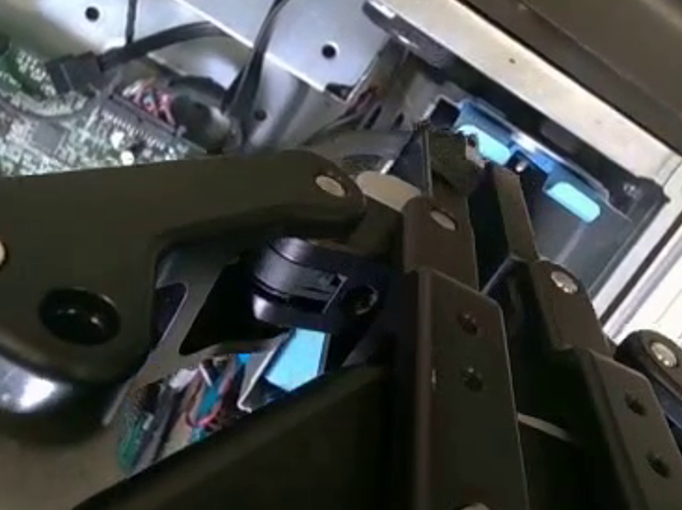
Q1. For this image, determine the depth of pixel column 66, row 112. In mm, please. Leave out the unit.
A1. 329

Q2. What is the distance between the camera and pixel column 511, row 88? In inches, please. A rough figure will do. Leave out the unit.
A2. 7

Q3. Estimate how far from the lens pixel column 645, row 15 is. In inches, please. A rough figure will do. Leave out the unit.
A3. 7

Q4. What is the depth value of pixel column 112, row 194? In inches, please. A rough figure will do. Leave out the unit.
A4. 3

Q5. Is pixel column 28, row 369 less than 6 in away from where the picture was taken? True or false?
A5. True

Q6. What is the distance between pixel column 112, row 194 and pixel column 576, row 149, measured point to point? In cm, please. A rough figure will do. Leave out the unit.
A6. 14

